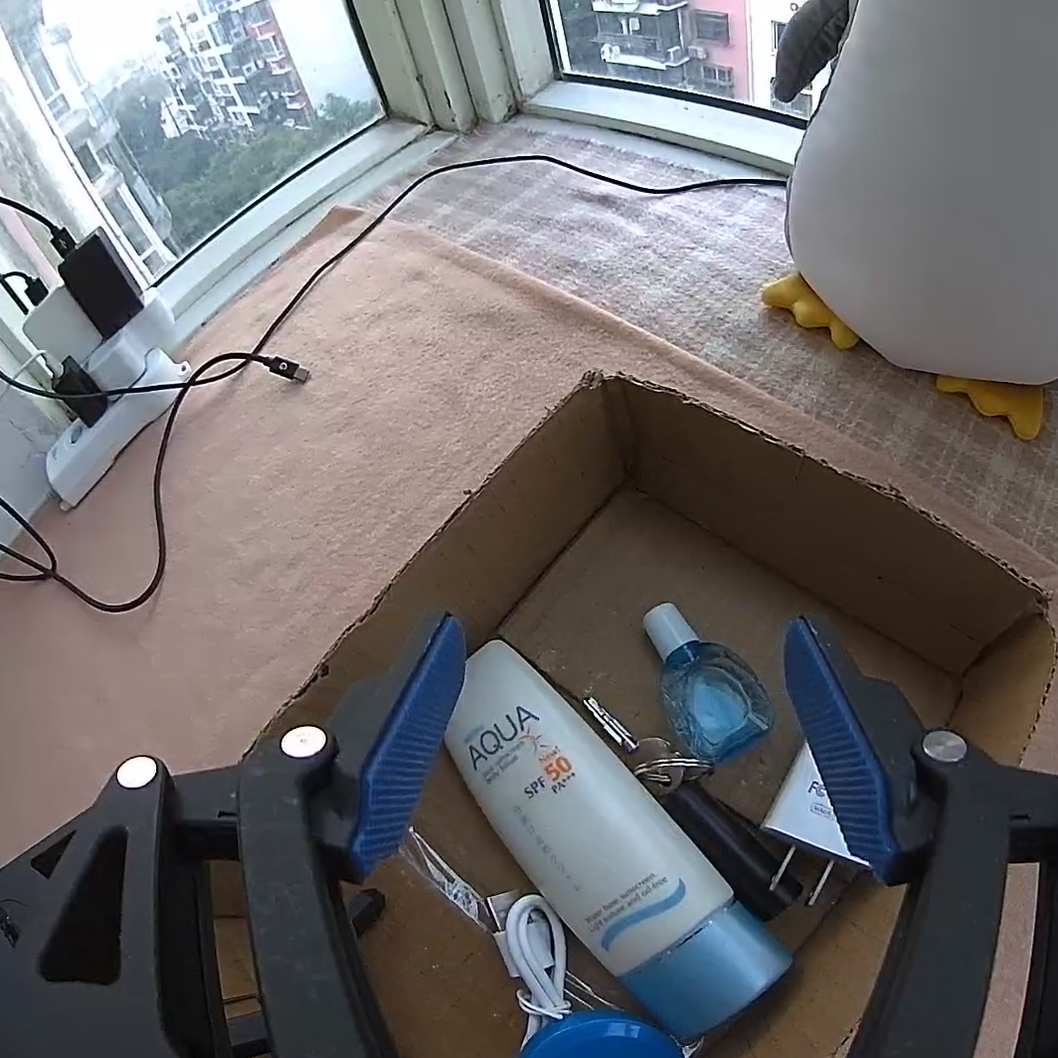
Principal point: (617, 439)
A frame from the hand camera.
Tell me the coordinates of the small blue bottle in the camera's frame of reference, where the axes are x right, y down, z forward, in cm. 2.7, 7.2, 17.6
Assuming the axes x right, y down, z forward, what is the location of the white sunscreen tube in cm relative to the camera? -1.2, 10.0, 15.2
